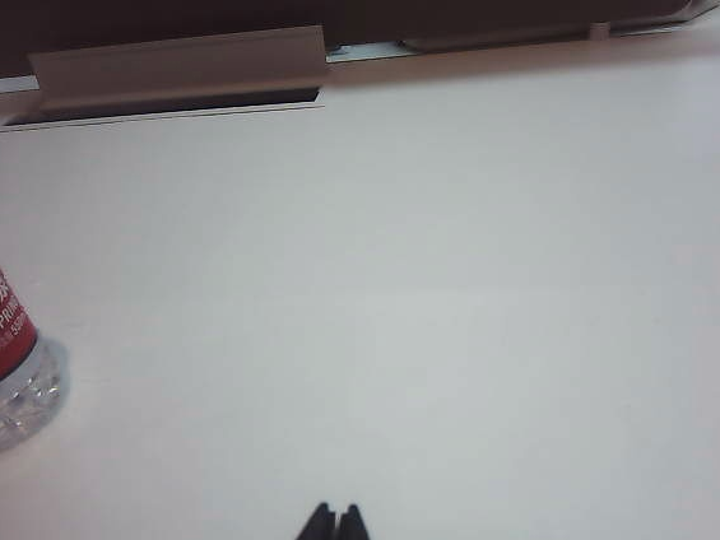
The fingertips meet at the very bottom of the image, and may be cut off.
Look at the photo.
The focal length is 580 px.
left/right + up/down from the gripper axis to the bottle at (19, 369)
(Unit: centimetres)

The gripper should go 16.6 cm left and 8.4 cm down.

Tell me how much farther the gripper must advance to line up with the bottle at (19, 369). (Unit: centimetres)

14.7 cm ahead.

